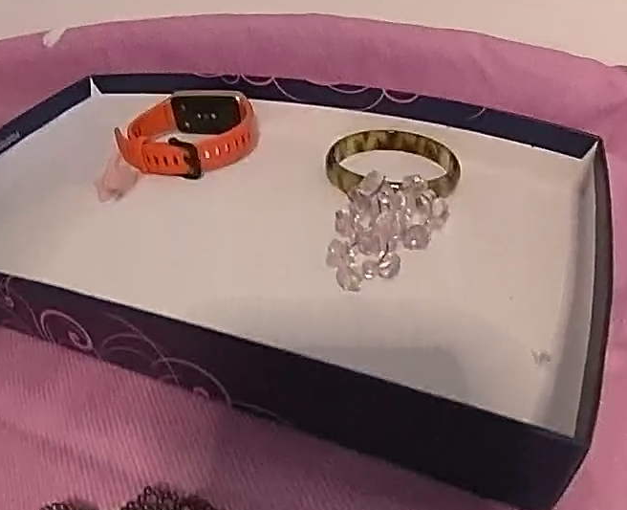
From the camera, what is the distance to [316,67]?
382 millimetres

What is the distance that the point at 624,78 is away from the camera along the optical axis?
12.34 inches

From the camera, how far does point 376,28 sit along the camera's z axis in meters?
0.364

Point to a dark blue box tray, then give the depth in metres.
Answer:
(278, 383), 0.148 metres

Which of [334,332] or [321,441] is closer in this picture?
[321,441]

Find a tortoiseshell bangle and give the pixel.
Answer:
[394, 157]

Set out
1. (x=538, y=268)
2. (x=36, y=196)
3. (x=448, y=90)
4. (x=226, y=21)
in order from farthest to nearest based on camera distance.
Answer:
(x=226, y=21) → (x=448, y=90) → (x=36, y=196) → (x=538, y=268)

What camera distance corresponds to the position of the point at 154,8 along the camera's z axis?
0.420 m

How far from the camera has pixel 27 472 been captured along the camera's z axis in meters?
0.146

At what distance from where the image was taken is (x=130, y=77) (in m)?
0.343

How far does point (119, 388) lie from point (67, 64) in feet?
1.200

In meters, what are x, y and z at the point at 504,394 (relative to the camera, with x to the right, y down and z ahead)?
(0.059, 0.039, 0.169)

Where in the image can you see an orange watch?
[191, 134]

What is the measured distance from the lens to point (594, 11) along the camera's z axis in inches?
12.33

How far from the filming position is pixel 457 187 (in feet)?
0.880

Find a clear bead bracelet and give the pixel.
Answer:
[383, 224]

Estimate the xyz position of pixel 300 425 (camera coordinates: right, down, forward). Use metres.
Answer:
(-0.003, 0.046, 0.155)

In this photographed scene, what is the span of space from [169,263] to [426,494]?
13.3 centimetres

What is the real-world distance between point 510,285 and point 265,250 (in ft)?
0.310

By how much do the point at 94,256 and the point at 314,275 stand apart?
92mm
